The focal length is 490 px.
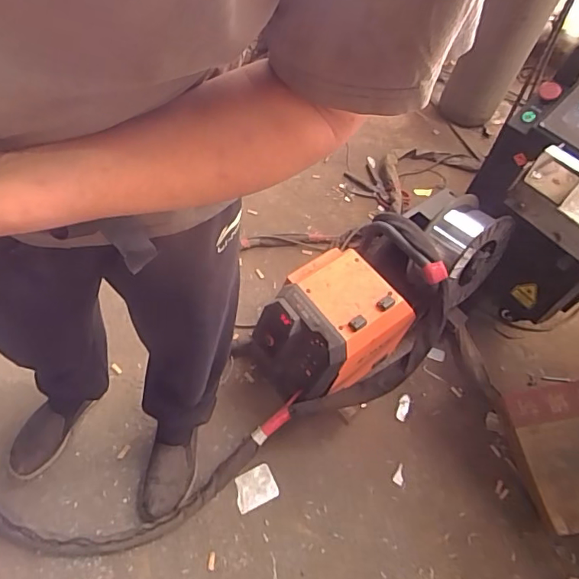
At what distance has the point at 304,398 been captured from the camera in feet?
3.728

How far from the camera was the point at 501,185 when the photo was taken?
1.197 m

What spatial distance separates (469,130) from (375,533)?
1.604m

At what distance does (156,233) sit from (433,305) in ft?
2.581

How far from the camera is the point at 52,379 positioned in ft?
3.509

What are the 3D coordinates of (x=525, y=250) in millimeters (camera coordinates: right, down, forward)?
(613, -119, 1340)

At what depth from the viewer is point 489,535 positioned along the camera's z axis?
1284 mm

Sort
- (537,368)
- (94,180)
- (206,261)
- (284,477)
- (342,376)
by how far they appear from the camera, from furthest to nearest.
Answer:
1. (537,368)
2. (284,477)
3. (342,376)
4. (206,261)
5. (94,180)

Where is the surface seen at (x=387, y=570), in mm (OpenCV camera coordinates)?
(201, 584, 1195)

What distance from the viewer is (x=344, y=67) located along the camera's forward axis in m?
0.265

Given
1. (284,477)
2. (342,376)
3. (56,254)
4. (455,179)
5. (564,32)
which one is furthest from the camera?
(564,32)

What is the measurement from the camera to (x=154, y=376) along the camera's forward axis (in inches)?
37.15

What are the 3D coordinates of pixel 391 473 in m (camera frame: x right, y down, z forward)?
(0.234, 0.421, 1.291)

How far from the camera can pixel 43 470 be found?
1.154m

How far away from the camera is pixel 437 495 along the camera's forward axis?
50.82 inches

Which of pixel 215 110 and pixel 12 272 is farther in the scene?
pixel 12 272

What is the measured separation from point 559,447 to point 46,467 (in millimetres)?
1147

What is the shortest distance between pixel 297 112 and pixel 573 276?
1.093 m

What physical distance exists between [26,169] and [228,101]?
0.431 ft

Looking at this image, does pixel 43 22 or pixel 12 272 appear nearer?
pixel 43 22

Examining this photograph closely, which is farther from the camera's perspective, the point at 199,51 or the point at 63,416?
the point at 63,416

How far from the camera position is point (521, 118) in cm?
113.6

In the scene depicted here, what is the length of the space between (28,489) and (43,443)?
10.4 cm
